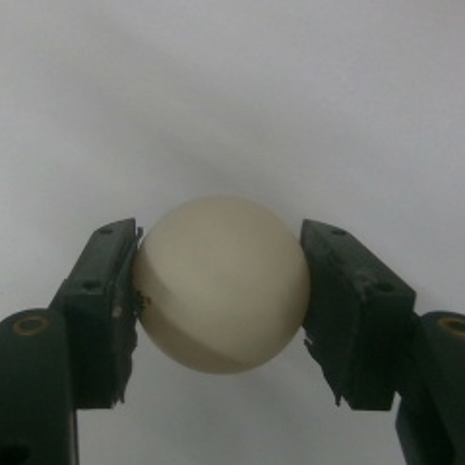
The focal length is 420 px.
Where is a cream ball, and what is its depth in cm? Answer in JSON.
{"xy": [221, 285], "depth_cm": 8.0}
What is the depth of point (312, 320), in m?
0.09
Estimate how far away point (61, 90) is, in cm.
18.4
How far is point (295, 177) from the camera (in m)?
0.18
